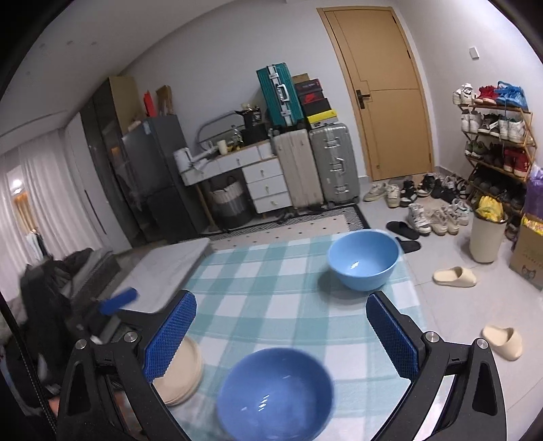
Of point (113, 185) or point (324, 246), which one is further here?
point (113, 185)

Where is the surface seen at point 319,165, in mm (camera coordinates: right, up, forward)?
(341, 612, 1718)

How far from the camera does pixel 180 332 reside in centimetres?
8.8

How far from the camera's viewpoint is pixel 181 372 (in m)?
0.35

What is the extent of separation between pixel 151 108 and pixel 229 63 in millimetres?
1041

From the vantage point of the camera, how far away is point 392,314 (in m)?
0.08

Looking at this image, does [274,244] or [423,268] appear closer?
[274,244]

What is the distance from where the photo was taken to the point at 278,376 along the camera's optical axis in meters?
0.29

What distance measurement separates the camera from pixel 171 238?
2270 mm

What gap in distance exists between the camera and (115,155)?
1.85 meters

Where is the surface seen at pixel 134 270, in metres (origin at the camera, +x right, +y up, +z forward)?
(-0.970, -0.229, 1.129)

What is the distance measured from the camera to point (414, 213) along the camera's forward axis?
121.9 centimetres

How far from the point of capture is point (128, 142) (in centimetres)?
169.9

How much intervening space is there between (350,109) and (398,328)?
231.6cm

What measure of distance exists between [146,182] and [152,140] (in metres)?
0.50

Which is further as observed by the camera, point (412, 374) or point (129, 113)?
point (129, 113)

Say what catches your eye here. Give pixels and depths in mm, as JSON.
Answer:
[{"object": "dark blue bowl", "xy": [275, 394], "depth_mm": 277}, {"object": "checked tablecloth", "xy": [272, 305], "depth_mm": 496}, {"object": "lighter blue bowl", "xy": [363, 260], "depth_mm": 506}]

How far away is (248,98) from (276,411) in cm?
241.8
